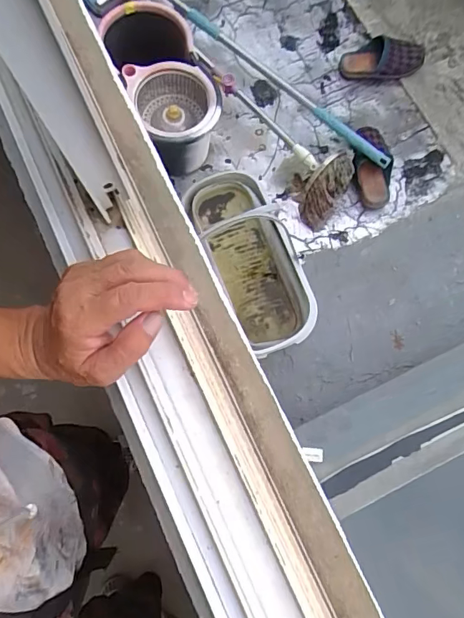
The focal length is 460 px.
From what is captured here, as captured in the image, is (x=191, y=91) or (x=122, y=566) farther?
(x=191, y=91)

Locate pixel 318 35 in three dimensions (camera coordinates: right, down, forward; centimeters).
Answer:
(28.1, -88.9, 150.0)

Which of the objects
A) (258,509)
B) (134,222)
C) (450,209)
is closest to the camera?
(258,509)

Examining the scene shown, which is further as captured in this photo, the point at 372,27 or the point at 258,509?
the point at 372,27

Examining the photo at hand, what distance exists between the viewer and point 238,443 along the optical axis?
387 mm

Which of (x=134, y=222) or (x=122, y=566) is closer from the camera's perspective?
(x=134, y=222)

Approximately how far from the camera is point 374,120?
56.05 inches

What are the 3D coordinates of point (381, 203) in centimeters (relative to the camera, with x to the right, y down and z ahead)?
(44.2, -31.3, 136.4)

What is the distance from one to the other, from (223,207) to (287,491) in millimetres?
1023

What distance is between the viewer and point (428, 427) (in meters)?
1.119

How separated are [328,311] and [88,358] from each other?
41.45 inches

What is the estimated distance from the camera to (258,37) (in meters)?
1.482

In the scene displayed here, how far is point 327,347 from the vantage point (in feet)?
4.224

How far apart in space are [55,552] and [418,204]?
135.0 cm

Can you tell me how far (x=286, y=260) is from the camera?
1251mm

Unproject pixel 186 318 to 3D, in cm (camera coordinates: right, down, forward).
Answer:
(-4.1, 0.8, 41.1)

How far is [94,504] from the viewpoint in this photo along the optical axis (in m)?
0.460

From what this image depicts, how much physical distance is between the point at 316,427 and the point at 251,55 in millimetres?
1121

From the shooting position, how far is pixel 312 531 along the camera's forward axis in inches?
16.30

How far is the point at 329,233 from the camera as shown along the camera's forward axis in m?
1.357

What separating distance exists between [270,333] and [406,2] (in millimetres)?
1217

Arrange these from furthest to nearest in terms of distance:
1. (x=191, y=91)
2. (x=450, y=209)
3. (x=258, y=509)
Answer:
1. (x=450, y=209)
2. (x=191, y=91)
3. (x=258, y=509)

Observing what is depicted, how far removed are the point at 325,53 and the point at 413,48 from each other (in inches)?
10.51
